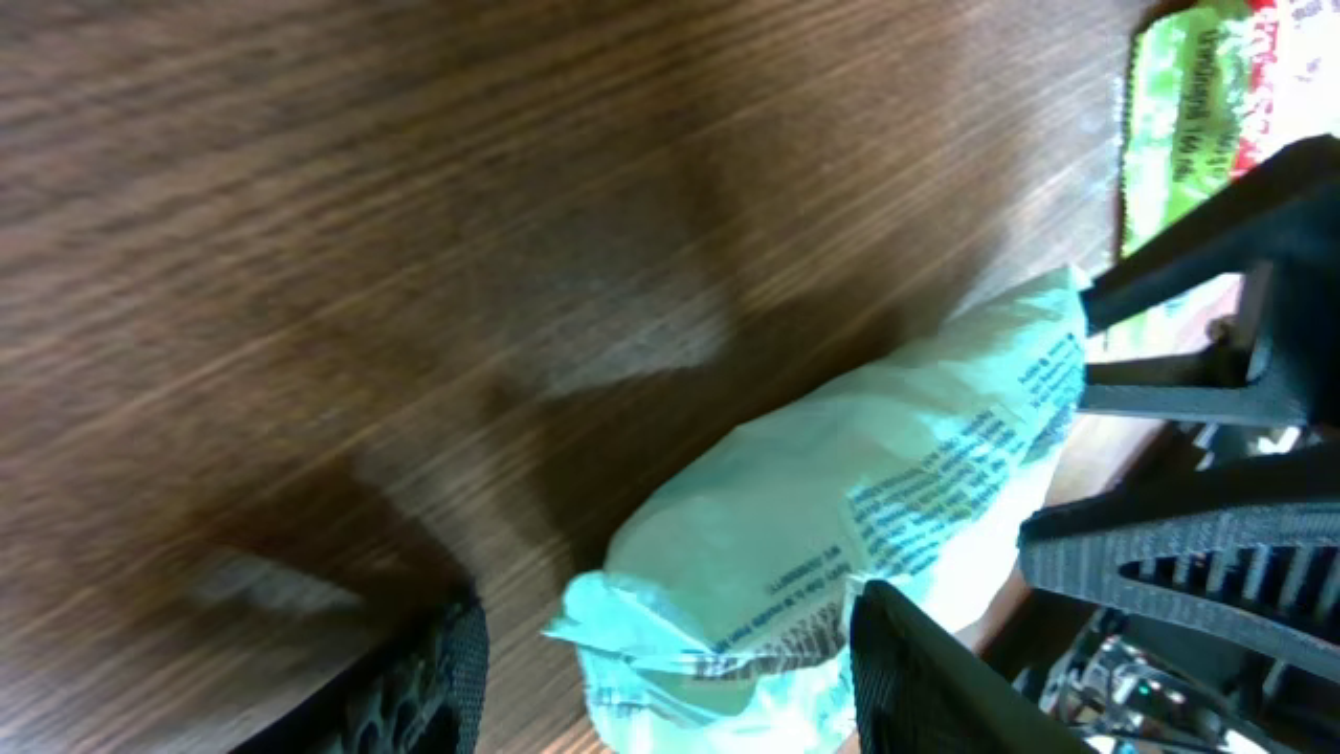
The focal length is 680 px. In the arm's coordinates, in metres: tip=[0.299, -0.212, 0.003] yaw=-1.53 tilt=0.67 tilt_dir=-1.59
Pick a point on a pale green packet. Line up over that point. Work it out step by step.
Pale green packet: at (1194, 51)
Spot straight below the gripper: (665, 619)
Error right in the picture: about 0.175 m
Error up in the picture: about 0.069 m
Picture right, in the arm's axes = (cos(yaw), sin(yaw)) = (cos(-1.53), sin(-1.53)) = (0.041, -0.999)
Picture up, in the arm's axes = (-sin(yaw), cos(yaw)) = (0.999, 0.041)
Move = error right * picture right + error up * picture up = 0.175 * (0.041, -0.999) + 0.069 * (0.999, 0.041) = (0.076, -0.172) m
Goal = tip + move = (0.299, -0.212) + (0.076, -0.172) = (0.375, -0.384) m
Length of the move = sqrt(0.076^2 + (-0.172)^2) = 0.188 m
Lined up before moving (within 0.02 m)? 0.188 >= 0.02, so no
